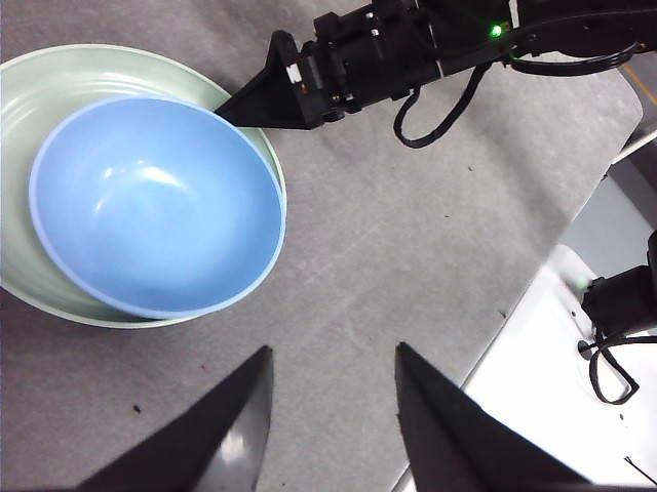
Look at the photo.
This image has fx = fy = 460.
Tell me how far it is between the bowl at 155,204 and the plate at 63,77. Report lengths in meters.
around 0.10 m
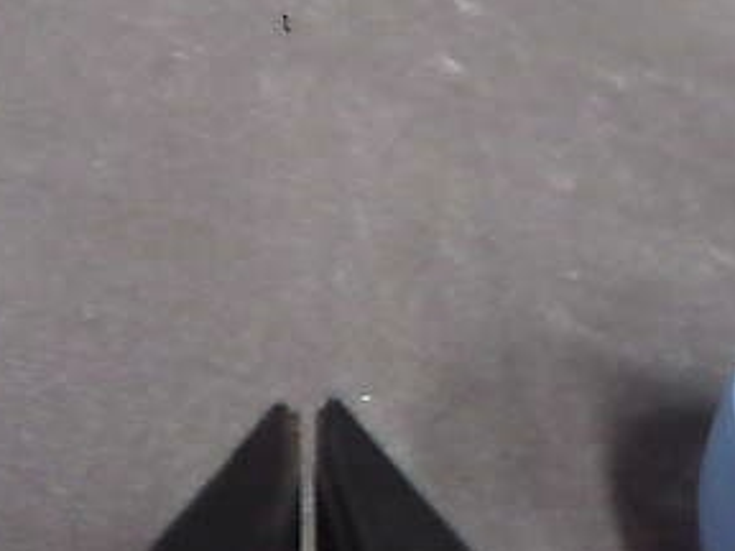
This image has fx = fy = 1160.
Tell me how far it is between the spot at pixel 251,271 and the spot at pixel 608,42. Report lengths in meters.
around 0.32 m
